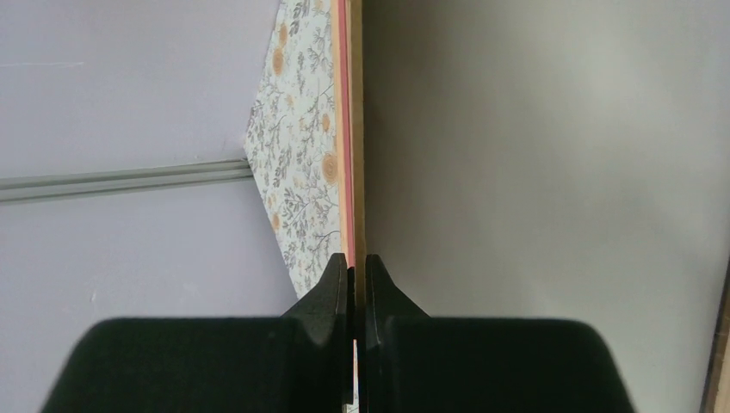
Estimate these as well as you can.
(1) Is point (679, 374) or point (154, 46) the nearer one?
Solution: point (679, 374)
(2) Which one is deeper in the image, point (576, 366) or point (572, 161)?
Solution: point (572, 161)
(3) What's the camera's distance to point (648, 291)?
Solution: about 0.19 m
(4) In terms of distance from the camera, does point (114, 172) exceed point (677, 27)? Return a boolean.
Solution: true
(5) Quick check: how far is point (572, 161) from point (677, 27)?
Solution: about 0.08 m
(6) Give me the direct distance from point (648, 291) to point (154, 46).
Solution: about 0.58 m
